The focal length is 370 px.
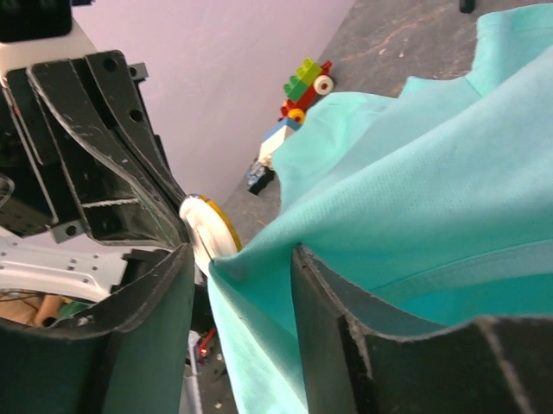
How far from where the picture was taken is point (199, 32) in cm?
65.9

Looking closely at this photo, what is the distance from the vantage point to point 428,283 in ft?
0.534

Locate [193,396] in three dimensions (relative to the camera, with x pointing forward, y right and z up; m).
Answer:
(0.489, -0.112, -0.254)

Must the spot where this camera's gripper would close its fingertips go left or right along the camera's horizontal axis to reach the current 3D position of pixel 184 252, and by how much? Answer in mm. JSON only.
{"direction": "left", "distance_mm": 18}

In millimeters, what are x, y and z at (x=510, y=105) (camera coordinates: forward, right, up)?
(165, 98, 43)

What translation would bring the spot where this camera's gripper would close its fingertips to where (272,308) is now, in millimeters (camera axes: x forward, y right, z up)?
(1, 12, -23)

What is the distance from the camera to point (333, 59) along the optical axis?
2.052 feet

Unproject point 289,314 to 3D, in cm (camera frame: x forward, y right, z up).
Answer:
(15.0, 0.5, -4.3)

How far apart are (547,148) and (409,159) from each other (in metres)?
0.059

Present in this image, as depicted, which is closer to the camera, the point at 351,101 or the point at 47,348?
the point at 47,348

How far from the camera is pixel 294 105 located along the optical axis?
600mm

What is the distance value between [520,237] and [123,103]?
19.8cm

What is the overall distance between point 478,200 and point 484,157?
0.061ft

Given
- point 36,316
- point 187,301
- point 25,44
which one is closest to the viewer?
point 187,301

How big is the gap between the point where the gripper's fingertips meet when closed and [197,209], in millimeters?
25

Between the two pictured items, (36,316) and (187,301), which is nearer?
(187,301)

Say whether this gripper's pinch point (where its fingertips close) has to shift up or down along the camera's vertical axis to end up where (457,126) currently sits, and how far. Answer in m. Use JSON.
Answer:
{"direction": "up", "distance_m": 0.051}

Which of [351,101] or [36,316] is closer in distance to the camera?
[351,101]

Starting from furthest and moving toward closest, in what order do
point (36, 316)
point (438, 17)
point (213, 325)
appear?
1. point (36, 316)
2. point (213, 325)
3. point (438, 17)

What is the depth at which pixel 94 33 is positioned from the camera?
1.997 feet

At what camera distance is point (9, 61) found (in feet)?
0.604

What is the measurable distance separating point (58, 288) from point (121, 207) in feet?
1.019

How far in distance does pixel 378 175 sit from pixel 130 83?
14.1 centimetres

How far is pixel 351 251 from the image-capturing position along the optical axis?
0.152m

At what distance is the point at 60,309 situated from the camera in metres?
0.606

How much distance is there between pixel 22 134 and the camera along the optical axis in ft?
0.632

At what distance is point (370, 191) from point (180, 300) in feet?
0.272
